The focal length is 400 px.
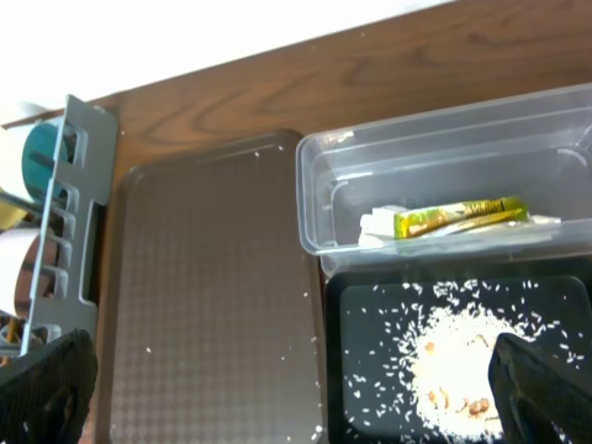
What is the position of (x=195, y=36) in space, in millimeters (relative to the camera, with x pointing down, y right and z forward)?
(-276, -150, 588)

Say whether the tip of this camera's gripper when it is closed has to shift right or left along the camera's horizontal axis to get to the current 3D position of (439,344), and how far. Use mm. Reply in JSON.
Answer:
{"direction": "right", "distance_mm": 151}

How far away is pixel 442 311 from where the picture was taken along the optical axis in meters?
0.428

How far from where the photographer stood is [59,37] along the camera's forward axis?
56.9cm

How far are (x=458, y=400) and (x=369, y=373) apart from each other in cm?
8.9

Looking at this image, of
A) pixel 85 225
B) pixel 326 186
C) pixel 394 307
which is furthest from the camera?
pixel 85 225

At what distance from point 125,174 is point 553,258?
1.889ft

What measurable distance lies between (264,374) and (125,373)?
191 mm

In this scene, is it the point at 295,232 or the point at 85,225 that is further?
the point at 85,225

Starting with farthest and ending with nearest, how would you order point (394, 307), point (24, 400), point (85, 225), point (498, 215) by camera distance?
point (85, 225) > point (394, 307) > point (498, 215) > point (24, 400)

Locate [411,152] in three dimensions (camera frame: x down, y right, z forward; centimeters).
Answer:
(-8.1, 13.3, 46.6)

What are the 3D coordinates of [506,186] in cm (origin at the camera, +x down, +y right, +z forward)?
(-3.9, 23.4, 44.9)

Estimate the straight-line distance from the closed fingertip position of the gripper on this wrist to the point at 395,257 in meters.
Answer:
0.360

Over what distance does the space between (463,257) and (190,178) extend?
1.239 feet

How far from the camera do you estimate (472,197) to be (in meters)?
0.454

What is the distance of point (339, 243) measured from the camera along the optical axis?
0.479 metres

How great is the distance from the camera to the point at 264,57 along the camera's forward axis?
61.8cm

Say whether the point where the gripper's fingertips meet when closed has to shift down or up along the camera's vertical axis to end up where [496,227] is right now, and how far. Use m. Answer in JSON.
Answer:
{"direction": "up", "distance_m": 0.029}

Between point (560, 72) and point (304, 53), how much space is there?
0.335 metres

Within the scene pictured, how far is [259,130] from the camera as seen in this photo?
57.5 centimetres

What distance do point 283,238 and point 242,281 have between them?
0.245 ft

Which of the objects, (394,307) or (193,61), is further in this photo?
(193,61)

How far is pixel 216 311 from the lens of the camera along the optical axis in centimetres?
50.0

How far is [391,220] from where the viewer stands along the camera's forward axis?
0.447 m

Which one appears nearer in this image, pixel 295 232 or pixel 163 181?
pixel 295 232

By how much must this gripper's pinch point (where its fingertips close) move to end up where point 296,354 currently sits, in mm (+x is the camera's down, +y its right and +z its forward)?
(116, 3, 360)

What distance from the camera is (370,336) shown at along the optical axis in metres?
0.439
